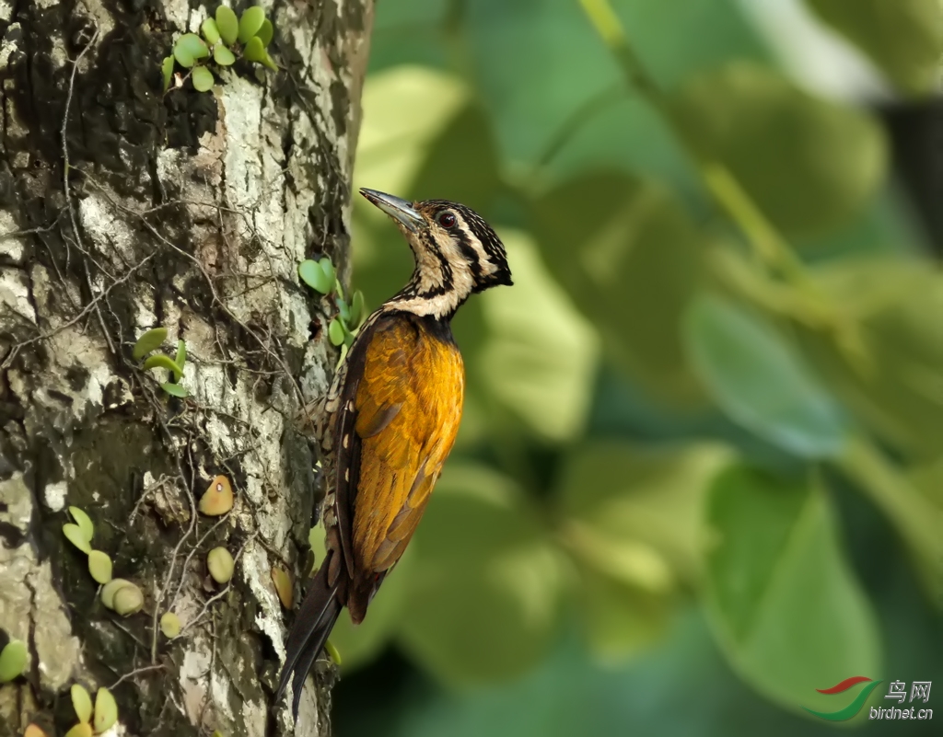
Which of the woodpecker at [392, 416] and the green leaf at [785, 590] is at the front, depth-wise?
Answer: The woodpecker.
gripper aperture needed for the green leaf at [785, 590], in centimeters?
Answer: 8.3 centimeters.
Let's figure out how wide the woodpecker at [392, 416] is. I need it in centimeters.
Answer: 5.9 centimeters.
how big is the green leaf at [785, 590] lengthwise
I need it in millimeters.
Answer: 146 millimeters.
